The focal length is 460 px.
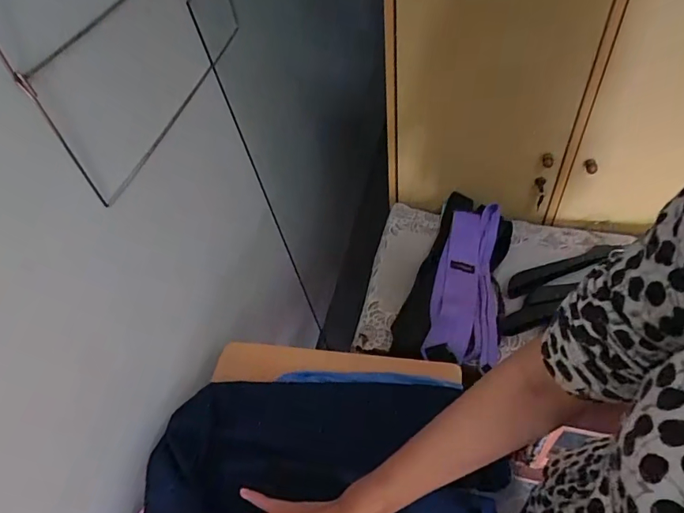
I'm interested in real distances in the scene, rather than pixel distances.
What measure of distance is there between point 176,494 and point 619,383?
1.674 feet

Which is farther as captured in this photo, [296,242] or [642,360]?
[296,242]

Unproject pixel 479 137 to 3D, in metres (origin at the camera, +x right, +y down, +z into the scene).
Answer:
(0.290, -0.249, 0.959)

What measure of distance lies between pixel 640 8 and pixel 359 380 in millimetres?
752

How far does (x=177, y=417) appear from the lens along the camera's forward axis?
629mm

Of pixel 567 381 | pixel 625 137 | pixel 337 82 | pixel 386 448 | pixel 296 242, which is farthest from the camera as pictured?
pixel 296 242

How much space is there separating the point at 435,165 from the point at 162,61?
1.924ft

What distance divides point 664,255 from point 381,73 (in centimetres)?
83.0

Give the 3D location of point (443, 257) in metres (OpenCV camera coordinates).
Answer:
(0.192, 0.002, 0.869)

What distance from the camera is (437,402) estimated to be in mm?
659

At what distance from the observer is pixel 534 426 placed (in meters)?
0.39

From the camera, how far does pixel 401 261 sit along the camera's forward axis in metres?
1.02

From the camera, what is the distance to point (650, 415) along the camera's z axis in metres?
0.23

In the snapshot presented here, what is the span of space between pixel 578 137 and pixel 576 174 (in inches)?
3.59

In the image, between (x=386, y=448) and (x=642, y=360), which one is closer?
(x=642, y=360)

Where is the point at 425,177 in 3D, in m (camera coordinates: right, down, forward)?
(0.195, -0.185, 1.072)

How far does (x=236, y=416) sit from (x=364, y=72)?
73.9 cm

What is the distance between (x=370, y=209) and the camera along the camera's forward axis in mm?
1171

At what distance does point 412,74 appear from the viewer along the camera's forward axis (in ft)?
2.21

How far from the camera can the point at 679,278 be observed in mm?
248

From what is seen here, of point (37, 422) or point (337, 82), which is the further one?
point (337, 82)

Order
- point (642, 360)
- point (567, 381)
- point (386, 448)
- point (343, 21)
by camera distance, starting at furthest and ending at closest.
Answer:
point (343, 21) → point (386, 448) → point (567, 381) → point (642, 360)

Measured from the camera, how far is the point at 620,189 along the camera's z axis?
98.9 cm
